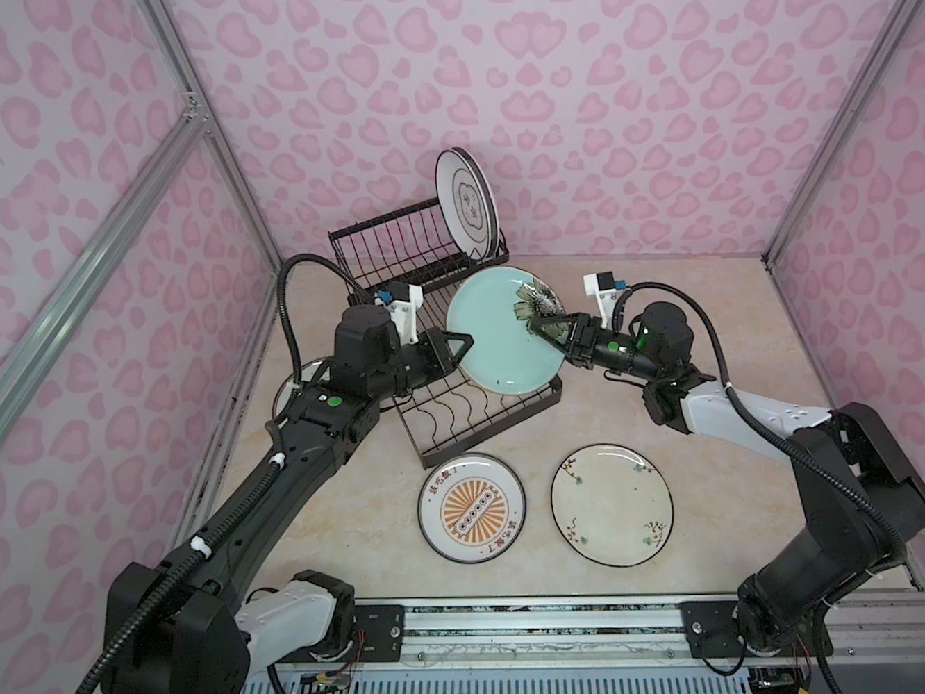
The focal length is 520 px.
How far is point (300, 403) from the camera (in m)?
0.574
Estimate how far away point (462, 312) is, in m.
0.777
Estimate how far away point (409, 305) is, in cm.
72.3
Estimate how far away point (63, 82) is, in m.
0.681
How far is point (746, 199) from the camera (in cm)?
114.4
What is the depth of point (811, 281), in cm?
114.0
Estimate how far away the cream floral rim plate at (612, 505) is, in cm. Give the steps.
Actual size ≈ 21.2 cm
Edges: (569, 549), (656, 461)
Apparent size = √((656 - 569)² + (549 - 461)²) = 124 px
Depth = focal length × actual size / apparent size = 520 × 21.2 / 124 = 88.9 cm
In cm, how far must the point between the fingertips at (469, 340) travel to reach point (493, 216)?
20.6
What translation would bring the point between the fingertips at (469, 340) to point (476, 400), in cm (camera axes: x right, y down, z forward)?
0.1, 12.8, 20.7
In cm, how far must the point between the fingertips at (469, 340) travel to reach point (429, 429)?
25.2
